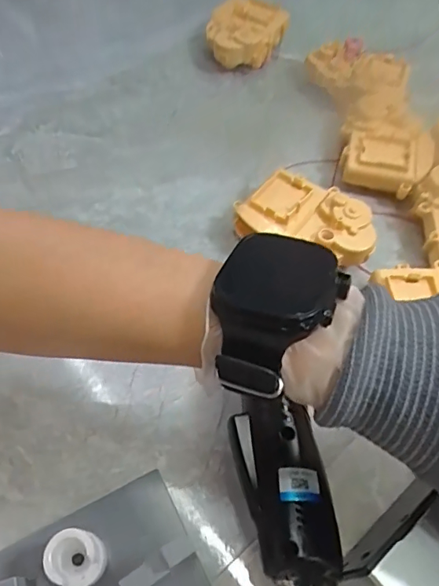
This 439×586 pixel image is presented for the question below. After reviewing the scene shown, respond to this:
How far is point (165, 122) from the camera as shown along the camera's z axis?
46.6cm

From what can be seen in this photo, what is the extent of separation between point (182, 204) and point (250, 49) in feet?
0.651

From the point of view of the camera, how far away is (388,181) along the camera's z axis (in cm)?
40.8

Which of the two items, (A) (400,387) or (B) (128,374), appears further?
(B) (128,374)

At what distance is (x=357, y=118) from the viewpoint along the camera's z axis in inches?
17.19

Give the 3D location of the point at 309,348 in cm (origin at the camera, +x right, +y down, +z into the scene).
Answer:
(3.1, 1.9, 17.3)

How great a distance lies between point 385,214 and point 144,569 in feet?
1.057

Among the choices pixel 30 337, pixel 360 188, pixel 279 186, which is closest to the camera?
pixel 30 337

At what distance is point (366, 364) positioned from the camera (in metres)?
0.172

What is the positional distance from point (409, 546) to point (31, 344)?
0.179 meters

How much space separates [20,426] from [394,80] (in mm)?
445

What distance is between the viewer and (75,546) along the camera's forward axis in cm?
25.5

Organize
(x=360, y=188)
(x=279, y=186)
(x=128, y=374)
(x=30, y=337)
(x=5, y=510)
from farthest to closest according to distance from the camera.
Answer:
1. (x=360, y=188)
2. (x=279, y=186)
3. (x=128, y=374)
4. (x=5, y=510)
5. (x=30, y=337)

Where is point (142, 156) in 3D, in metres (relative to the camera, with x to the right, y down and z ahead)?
(-0.072, -0.128, 0.460)

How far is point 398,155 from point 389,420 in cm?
30.3

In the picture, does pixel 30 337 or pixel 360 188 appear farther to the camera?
pixel 360 188

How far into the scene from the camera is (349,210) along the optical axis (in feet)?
1.188

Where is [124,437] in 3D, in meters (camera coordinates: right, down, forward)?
(-0.059, 0.089, 0.306)

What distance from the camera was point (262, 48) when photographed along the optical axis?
0.511m

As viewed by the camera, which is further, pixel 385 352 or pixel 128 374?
pixel 128 374

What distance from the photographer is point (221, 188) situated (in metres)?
0.435

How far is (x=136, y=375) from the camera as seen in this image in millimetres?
326

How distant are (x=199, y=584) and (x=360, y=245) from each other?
0.240 metres
